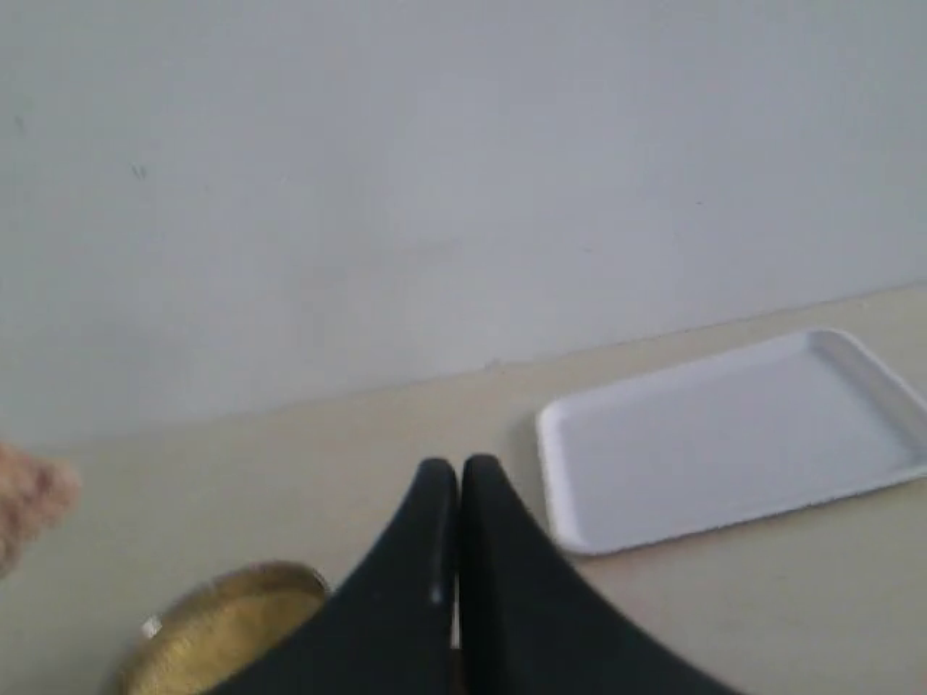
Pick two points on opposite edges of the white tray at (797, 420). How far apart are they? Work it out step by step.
Real size ≈ 26.7 cm
Edge pixels: (545, 482), (914, 392)
Apparent size = √((914 - 545)² + (482 - 392)²) = 380 px
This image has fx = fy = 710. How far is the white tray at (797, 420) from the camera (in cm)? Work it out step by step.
Depth = focal length · real size / apparent size = 710 · 26.7 / 380 = 49.9 cm
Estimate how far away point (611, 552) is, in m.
0.473
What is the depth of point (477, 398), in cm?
71.3
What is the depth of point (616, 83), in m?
0.599
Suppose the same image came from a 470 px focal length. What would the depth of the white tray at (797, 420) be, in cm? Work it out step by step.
Depth = focal length · real size / apparent size = 470 · 26.7 / 380 = 33.0 cm
